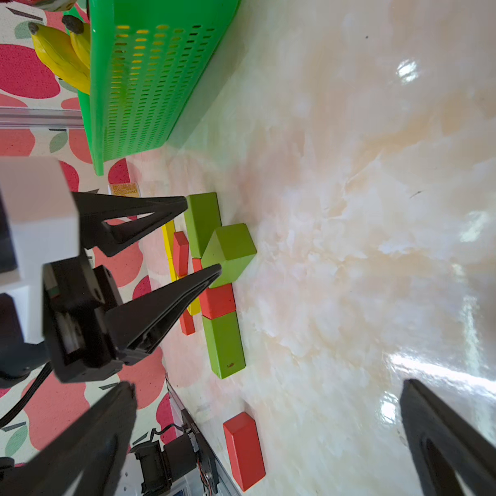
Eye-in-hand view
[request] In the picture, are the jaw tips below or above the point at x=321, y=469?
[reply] above
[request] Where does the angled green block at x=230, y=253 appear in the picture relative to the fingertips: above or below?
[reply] above
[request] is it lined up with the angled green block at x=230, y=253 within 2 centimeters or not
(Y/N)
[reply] N
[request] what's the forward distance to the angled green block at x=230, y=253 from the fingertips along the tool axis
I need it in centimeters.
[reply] approx. 14.2 centimeters
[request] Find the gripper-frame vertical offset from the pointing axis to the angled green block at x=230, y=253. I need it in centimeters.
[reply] down 2.7 centimeters
